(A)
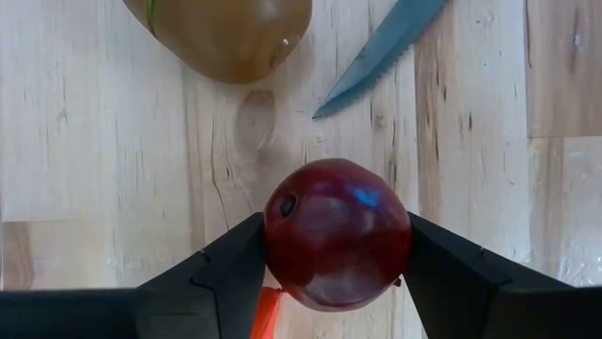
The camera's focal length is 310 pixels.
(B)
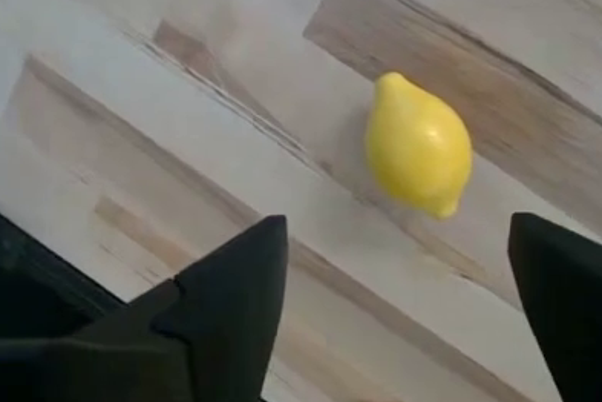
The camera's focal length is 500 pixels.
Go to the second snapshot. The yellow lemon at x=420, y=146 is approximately 5 centimetres in width.
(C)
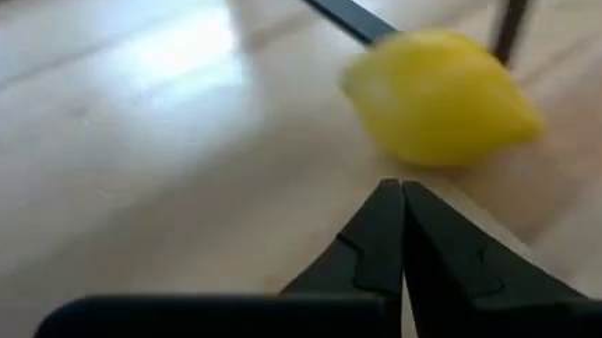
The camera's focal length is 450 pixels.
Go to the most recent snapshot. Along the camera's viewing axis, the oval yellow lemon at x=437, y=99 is 13 centimetres out.
